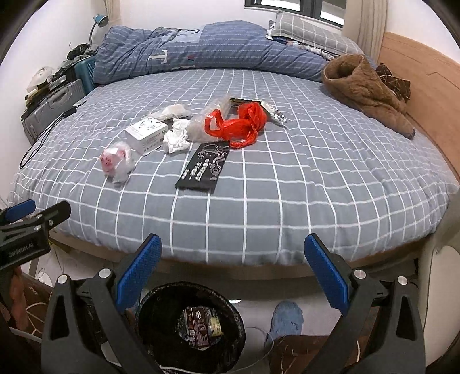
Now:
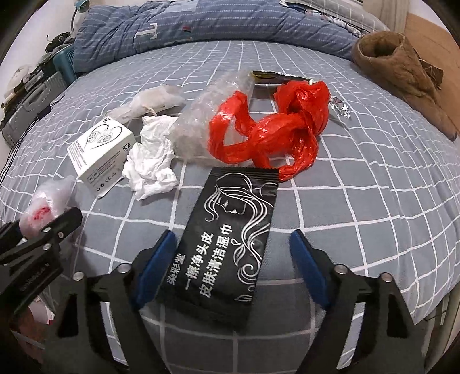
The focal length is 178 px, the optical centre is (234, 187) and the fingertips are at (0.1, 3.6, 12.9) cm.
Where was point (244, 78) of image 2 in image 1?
[224, 102]
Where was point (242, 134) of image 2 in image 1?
[218, 127]
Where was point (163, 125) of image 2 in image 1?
[183, 123]
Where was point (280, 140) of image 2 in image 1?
[236, 130]
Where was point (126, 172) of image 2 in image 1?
[164, 141]
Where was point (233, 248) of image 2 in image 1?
[209, 165]
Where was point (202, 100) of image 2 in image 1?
[202, 113]
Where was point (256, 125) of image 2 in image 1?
[223, 122]
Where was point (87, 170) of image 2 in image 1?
[143, 138]
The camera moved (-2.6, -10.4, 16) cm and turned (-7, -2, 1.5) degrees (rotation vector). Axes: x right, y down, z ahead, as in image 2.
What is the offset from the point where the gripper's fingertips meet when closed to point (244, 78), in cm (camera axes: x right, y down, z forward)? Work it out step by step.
Same point in image 1: (224, 102)
Lens distortion: too large to triangulate
Depth by eye ≈ 18.0 cm
Right of the camera ≈ 1.2 cm
Down from the camera ≈ -12.7 cm
Offset = (right, down, depth) - fingertips = (1.2, -12.7, 18.0) - (0.1, 3.6, 12.9) = (1.1, -16.3, 5.1) cm
Between the fingers? no
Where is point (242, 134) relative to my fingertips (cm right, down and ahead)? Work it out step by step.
Same point in image 1: (218, 127)
Lens distortion: too large to triangulate
Depth by eye ≈ 13.0 cm
Right of the camera = (x - centre x) × depth / focal length = (242 - 234) × 13.0 / 178 = 0.6 cm
Down from the camera = (y - centre y) × depth / focal length = (134 - 187) × 13.0 / 178 = -3.9 cm
Offset = (right, down, depth) - fingertips = (0.6, -3.9, 13.0) - (0.1, 3.6, 12.9) = (0.5, -7.5, 0.1) cm
Between the fingers? no
